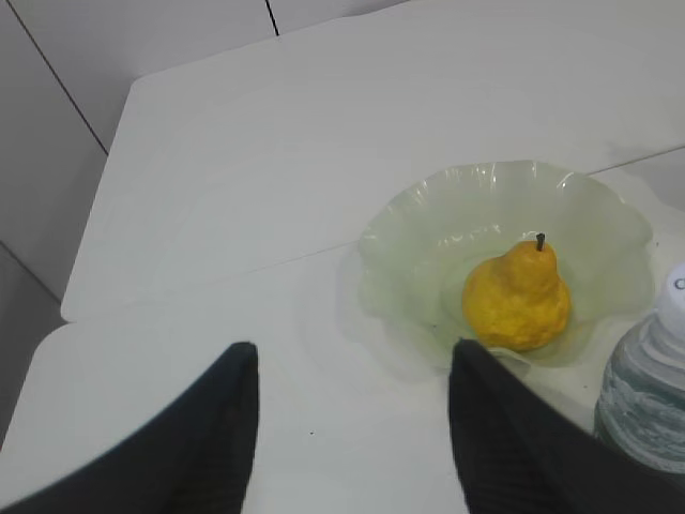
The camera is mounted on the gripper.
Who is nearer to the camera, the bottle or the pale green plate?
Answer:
the bottle
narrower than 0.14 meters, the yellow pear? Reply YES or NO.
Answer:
YES
